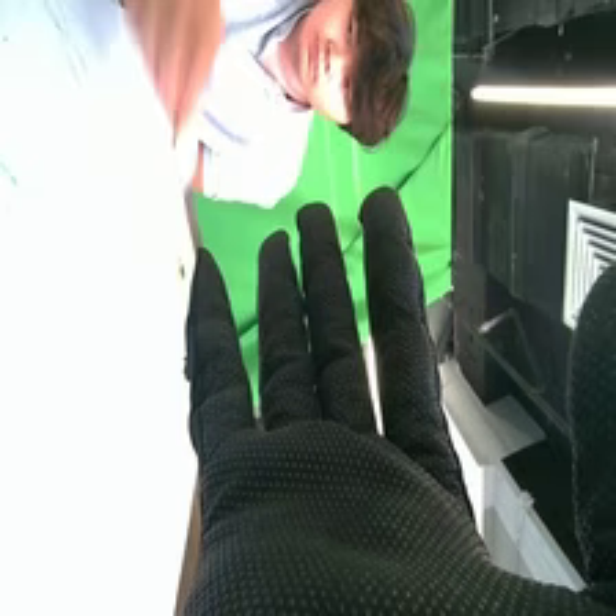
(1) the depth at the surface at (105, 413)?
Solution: It's roughly 21.8 centimetres from the lens.
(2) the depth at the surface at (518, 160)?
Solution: It's roughly 227.5 centimetres from the lens.
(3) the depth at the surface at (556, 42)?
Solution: It's roughly 207.4 centimetres from the lens.
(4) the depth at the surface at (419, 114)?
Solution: It's roughly 138.1 centimetres from the lens.
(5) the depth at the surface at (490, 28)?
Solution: It's roughly 247.3 centimetres from the lens.
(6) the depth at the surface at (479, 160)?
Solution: It's roughly 260.5 centimetres from the lens.
